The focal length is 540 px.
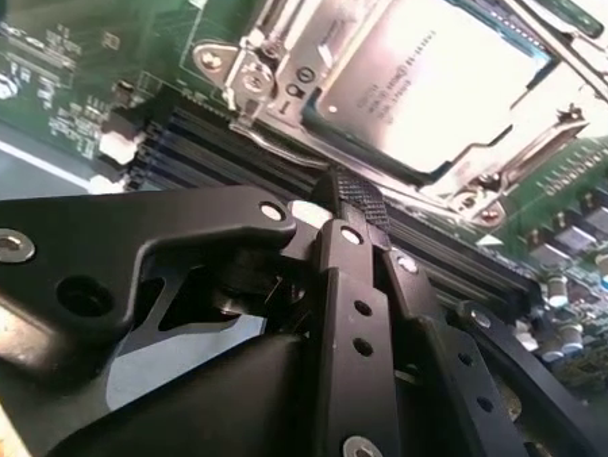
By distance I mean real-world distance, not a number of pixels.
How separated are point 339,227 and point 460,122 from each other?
42mm

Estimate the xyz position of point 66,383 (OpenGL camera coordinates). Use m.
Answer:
(-0.030, -0.020, -0.069)

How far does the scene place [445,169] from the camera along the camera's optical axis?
0.147m

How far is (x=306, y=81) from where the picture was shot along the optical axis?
13.2 cm

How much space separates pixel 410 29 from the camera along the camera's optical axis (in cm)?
11.6

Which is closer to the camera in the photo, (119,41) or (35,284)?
(35,284)

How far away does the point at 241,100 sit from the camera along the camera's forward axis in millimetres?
145

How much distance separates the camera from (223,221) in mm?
101

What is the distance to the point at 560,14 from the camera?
0.369 feet

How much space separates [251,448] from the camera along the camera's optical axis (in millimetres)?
66

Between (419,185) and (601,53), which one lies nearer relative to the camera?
(601,53)

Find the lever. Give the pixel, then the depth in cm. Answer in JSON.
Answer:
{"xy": [599, 79], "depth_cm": 11.6}

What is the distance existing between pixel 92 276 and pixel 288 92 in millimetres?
78

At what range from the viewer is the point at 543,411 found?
3.88 inches

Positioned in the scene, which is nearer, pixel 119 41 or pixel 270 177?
pixel 119 41

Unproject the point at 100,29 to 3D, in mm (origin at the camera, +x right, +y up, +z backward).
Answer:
(-53, 52, -141)

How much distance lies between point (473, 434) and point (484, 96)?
0.082 m

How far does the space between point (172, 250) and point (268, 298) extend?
0.030 metres
